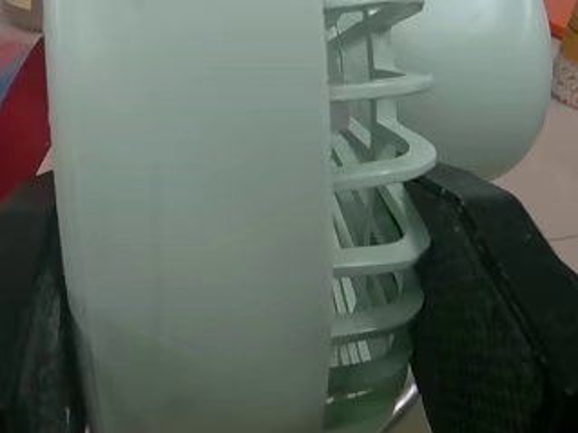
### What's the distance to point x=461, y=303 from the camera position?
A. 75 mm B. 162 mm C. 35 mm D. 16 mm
A. 75 mm

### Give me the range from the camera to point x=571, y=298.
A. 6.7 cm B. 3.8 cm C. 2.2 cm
A. 6.7 cm

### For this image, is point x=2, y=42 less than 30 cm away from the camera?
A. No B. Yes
A. No

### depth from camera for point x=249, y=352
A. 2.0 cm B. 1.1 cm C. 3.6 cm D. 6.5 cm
D. 6.5 cm

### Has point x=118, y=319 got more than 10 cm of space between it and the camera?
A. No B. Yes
A. No

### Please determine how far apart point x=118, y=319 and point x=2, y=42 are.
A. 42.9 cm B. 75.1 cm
A. 42.9 cm

